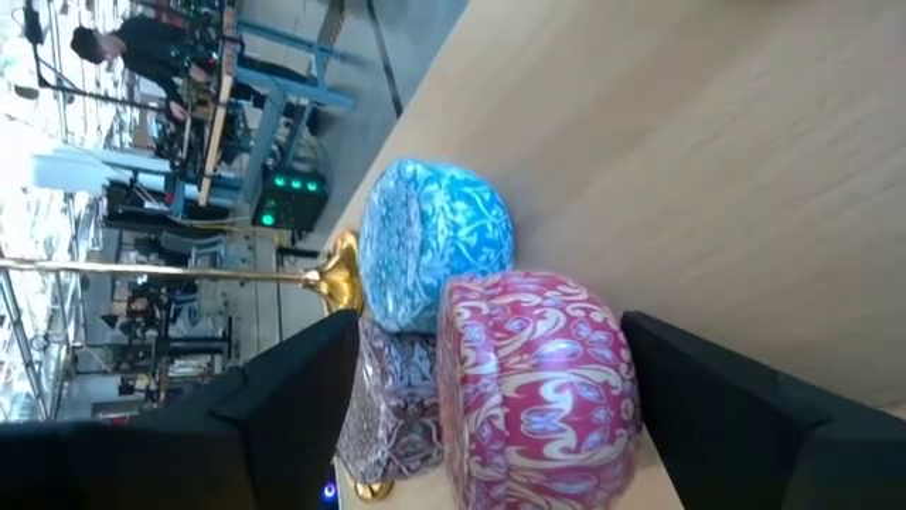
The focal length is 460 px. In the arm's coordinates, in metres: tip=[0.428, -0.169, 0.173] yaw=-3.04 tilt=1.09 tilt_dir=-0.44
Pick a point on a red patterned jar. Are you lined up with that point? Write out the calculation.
Red patterned jar: at (535, 381)
Going straight down, the gripper lands at: (495, 330)
Gap right in the image: about 0.022 m
Gap up in the image: about -0.008 m
Image right, in the arm's axes = (cos(yaw), sin(yaw)) = (cos(-3.04), sin(-3.04)) = (-0.995, -0.101)
Image up, in the arm's axes = (-sin(yaw), cos(yaw)) = (0.101, -0.995)
Move = gap right * image right + gap up * image up = 0.022 * (-0.995, -0.101) + (-0.008) * (0.101, -0.995) = (-0.023, 0.006) m
Goal = tip + move = (0.428, -0.169) + (-0.023, 0.006) = (0.405, -0.163) m
Length of the move = sqrt((-0.023)^2 + 0.006^2) = 0.024 m
Lined up (within 0.02 m)? 0.024 >= 0.02, so no
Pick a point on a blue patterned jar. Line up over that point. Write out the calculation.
Blue patterned jar: at (429, 237)
Going straight down, the gripper lands at: (495, 330)
Gap right in the image: about -0.034 m
Gap up in the image: about 0.027 m
Image right, in the arm's axes = (cos(yaw), sin(yaw)) = (cos(-3.04), sin(-3.04)) = (-0.995, -0.101)
Image up, in the arm's axes = (-sin(yaw), cos(yaw)) = (0.101, -0.995)
Move = gap right * image right + gap up * image up = -0.034 * (-0.995, -0.101) + 0.027 * (0.101, -0.995) = (0.037, -0.023) m
Goal = tip + move = (0.428, -0.169) + (0.037, -0.023) = (0.465, -0.192) m
Length of the move = sqrt(0.037^2 + (-0.023)^2) = 0.044 m
Already lined up (within 0.02 m)? 0.044 >= 0.02, so no
